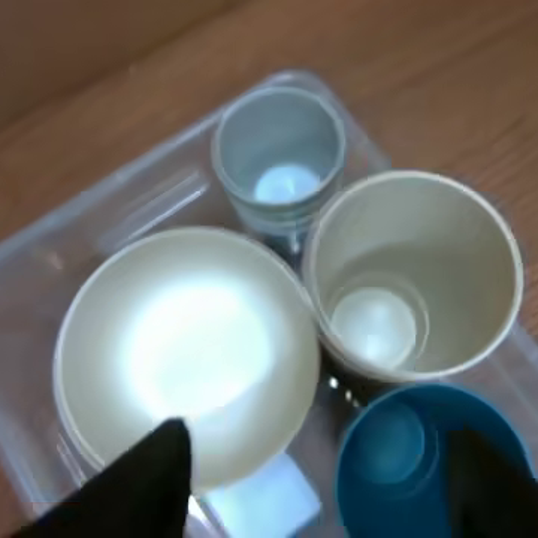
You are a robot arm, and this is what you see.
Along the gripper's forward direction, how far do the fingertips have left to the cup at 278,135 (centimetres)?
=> 24.7 cm
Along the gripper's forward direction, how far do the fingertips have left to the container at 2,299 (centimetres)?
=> 20.2 cm
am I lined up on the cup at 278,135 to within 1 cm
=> no
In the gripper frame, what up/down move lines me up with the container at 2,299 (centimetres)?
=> 8.3 cm down
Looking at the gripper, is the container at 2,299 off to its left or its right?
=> left
